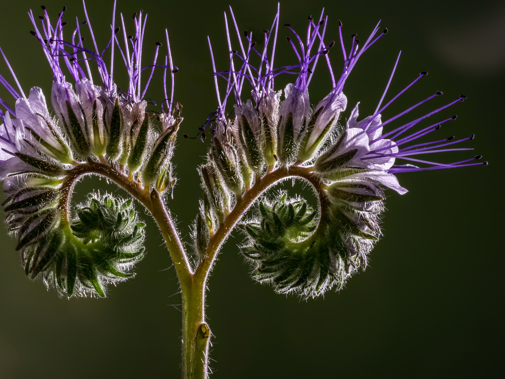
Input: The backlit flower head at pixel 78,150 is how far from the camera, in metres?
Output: 0.081
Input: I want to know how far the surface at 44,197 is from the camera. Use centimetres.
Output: 8.1
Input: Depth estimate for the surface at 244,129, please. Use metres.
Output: 0.082
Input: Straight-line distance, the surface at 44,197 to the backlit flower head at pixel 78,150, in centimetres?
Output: 0.6
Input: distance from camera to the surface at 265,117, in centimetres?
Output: 8.3
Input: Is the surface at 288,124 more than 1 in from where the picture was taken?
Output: Yep.
